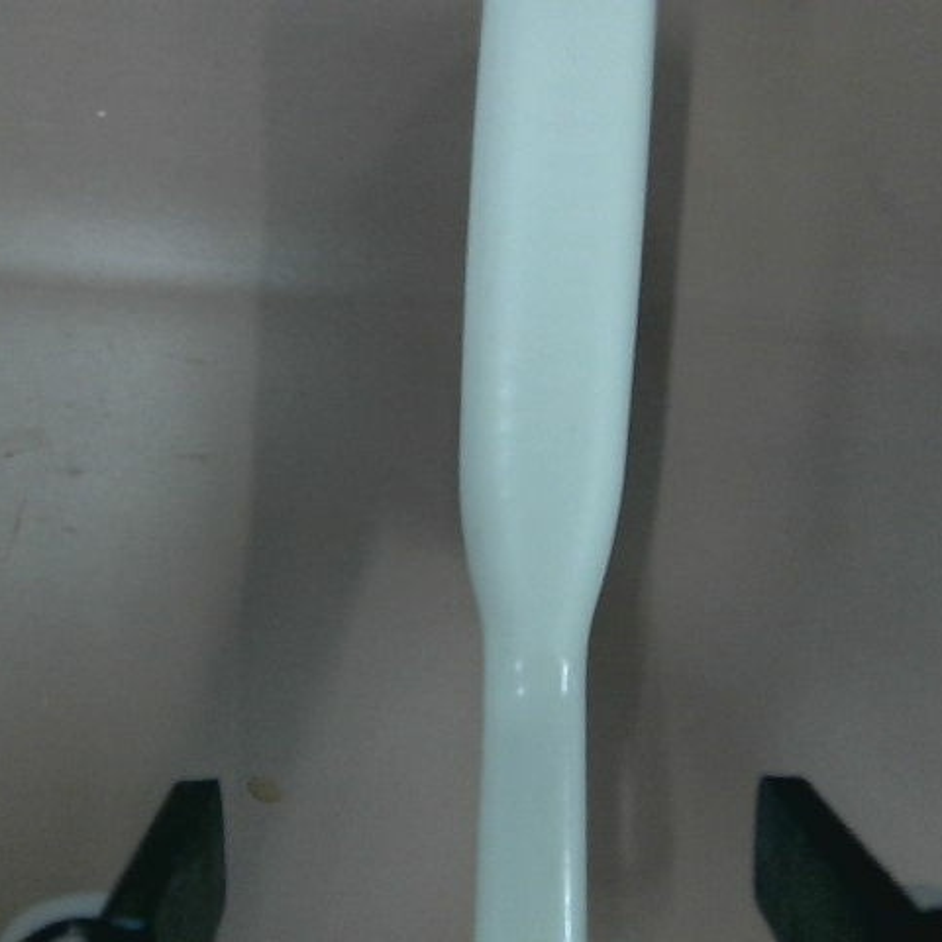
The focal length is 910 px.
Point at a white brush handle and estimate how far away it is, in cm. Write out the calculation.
Location: (564, 63)
Opposite edges: (461, 465), (620, 474)
Apparent size = √((620 − 461)² + (474 − 465)²) = 159 px
Physical size ≈ 3.7 cm
Distance from the camera = focal length × physical size ÷ apparent size = 910 × 3.7 ÷ 159 = 21.2 cm
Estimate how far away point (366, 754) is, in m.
0.270
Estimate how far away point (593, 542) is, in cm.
21.1
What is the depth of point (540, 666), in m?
0.210
